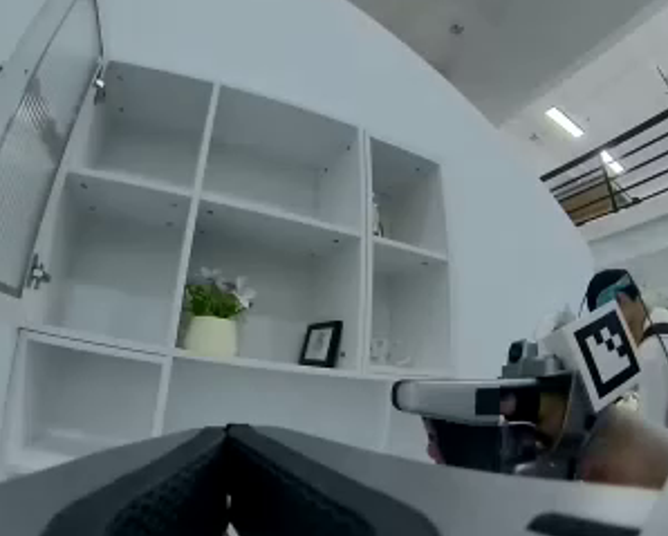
Between the spot at (x=84, y=225) and the spot at (x=283, y=272), the one that comes first in depth is the spot at (x=84, y=225).
The distance from the camera to the spot at (x=377, y=433) comes out to 0.992m.
The spot at (x=431, y=454) lies at a distance from the spot at (x=377, y=433) of about 0.782m.
